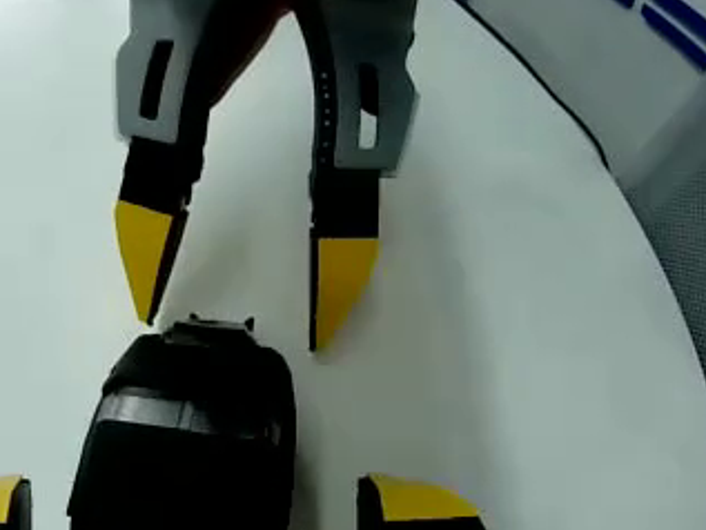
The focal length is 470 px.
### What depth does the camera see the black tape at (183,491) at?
7.0 cm

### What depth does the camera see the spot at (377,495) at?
9.9 cm

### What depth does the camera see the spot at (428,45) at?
42.6 cm

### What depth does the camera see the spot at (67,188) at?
21.8 cm

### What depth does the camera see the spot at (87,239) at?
20.1 cm

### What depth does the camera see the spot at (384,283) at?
22.3 cm

